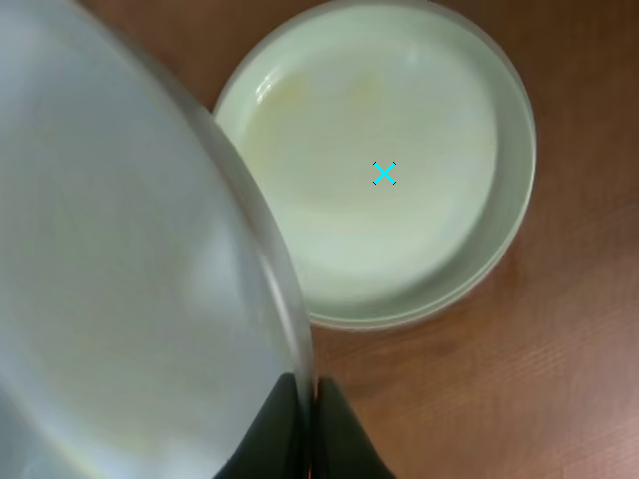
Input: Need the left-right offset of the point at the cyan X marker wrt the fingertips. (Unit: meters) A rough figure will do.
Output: Right 0.04 m
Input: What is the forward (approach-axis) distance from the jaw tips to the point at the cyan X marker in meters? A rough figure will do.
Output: 0.17 m
